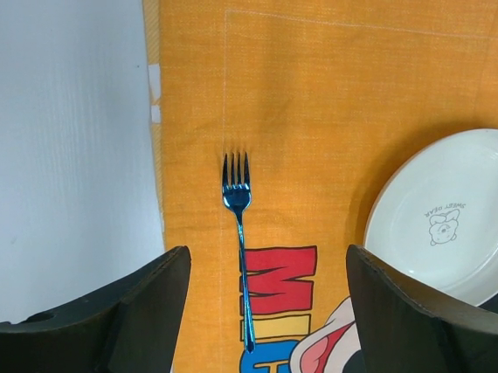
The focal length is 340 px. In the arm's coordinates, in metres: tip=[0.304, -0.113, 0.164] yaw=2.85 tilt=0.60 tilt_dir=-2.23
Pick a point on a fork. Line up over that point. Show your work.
Fork: at (236, 192)
Going straight down, the gripper lands at: (228, 181)
Error right in the image ≈ 0.006 m
Error up in the image ≈ -0.011 m
Image right, in the arm's axes = (cos(yaw), sin(yaw)) = (cos(2.85), sin(2.85)) = (-0.958, 0.287)
Image up, in the arm's axes = (-sin(yaw), cos(yaw)) = (-0.287, -0.958)
Move = error right × image right + error up × image up = 0.006 × (-0.958, 0.287) + (-0.011) × (-0.287, -0.958) = (-0.003, 0.012) m
New position = tip + move = (0.304, -0.113) + (-0.003, 0.012) = (0.301, -0.101) m
Length of the move = √((-0.003)² + 0.012²) = 0.012 m
Lined up before the move (within 0.02 m)? 0.012 < 0.02, so yes
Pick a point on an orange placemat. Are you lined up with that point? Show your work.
Orange placemat: at (331, 89)
Going straight down, the gripper lands at: (228, 181)
Error right in the image ≈ 0.086 m
Error up in the image ≈ 0.071 m
Image right, in the arm's axes = (cos(yaw), sin(yaw)) = (cos(2.85), sin(2.85)) = (-0.958, 0.287)
Image up, in the arm's axes = (-sin(yaw), cos(yaw)) = (-0.287, -0.958)
Move = error right × image right + error up × image up = 0.086 × (-0.958, 0.287) + 0.071 × (-0.287, -0.958) = (-0.103, -0.043) m
New position = tip + move = (0.304, -0.113) + (-0.103, -0.043) = (0.201, -0.156) m
Length of the move = √((-0.103)² + (-0.043)²) = 0.112 m
Lined up (within 0.02 m)? 0.112 ≥ 0.02, so no
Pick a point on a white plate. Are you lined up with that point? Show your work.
White plate: at (455, 220)
Going straight down, the gripper lands at: (228, 181)
Error right in the image ≈ 0.229 m
Error up in the image ≈ -0.056 m
Image right, in the arm's axes = (cos(yaw), sin(yaw)) = (cos(2.85), sin(2.85)) = (-0.958, 0.287)
Image up, in the arm's axes = (-sin(yaw), cos(yaw)) = (-0.287, -0.958)
Move = error right × image right + error up × image up = 0.229 × (-0.958, 0.287) + (-0.056) × (-0.287, -0.958) = (-0.203, 0.119) m
New position = tip + move = (0.304, -0.113) + (-0.203, 0.119) = (0.101, 0.006) m
Length of the move = √((-0.203)² + 0.119²) = 0.235 m
Lined up (within 0.02 m)? 0.235 ≥ 0.02, so no
